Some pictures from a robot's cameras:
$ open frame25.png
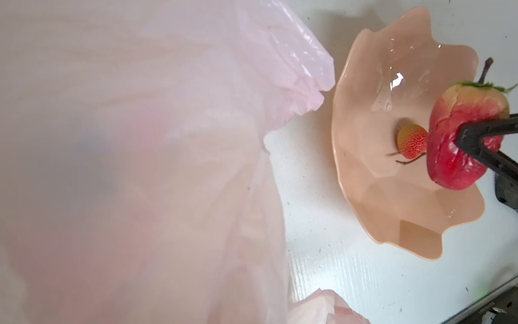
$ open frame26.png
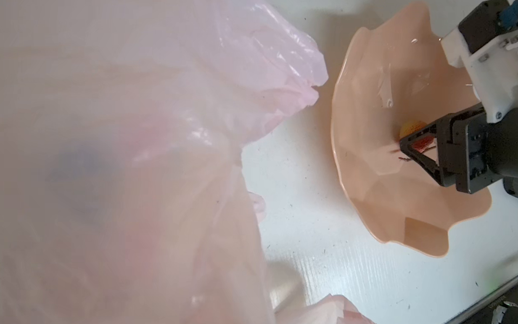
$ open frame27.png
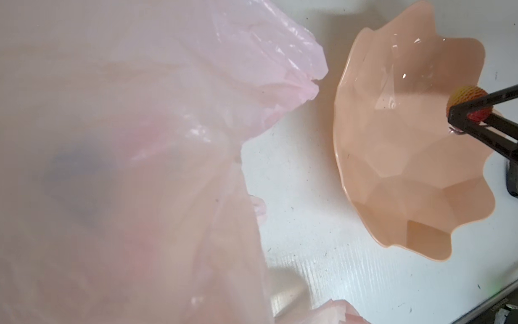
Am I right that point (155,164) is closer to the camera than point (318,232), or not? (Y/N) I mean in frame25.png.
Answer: Y.
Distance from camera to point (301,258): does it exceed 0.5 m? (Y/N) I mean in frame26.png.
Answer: N.
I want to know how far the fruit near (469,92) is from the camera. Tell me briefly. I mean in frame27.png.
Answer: It's 0.280 m away.
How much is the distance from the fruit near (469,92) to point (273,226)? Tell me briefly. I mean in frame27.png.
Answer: Roughly 0.235 m.
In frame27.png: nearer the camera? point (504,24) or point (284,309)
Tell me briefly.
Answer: It's point (284,309).
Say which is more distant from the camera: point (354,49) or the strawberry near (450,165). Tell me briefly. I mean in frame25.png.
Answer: Probably point (354,49).
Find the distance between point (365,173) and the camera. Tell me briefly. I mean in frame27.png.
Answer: It's about 0.331 m away.
